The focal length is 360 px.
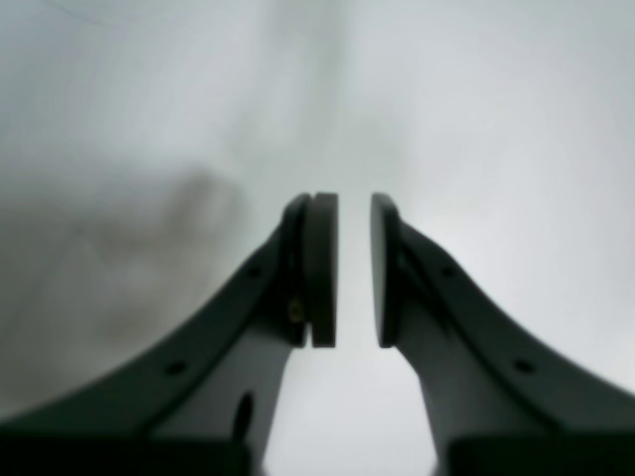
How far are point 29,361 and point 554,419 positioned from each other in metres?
0.210

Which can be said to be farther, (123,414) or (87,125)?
(87,125)

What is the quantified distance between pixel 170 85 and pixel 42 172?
2.74 inches

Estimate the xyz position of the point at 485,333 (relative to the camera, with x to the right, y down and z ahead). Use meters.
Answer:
(0.030, 0.017, 0.062)

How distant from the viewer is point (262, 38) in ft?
0.630

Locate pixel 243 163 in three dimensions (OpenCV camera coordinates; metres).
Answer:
(-0.037, -0.038, 0.192)

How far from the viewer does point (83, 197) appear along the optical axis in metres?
0.178

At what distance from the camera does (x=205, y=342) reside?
0.212 feet

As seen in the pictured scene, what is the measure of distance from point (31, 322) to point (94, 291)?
29 millimetres

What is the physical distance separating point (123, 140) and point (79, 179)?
2.6cm

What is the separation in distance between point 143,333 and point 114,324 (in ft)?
0.043

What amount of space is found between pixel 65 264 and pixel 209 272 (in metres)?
0.062

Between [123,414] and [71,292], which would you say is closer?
[123,414]

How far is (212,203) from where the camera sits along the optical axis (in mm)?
189

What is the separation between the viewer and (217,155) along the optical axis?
189 mm

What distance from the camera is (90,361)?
180mm

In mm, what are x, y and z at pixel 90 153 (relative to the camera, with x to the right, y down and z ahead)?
(-104, -39, 178)

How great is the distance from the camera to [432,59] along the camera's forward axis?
0.696 ft

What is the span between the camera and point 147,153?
18.3 cm

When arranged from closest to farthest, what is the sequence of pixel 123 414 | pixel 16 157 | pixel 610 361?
pixel 123 414 → pixel 16 157 → pixel 610 361

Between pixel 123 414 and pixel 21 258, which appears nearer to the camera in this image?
pixel 123 414

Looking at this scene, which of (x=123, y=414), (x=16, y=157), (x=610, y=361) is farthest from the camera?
(x=610, y=361)

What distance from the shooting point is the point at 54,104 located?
174 mm
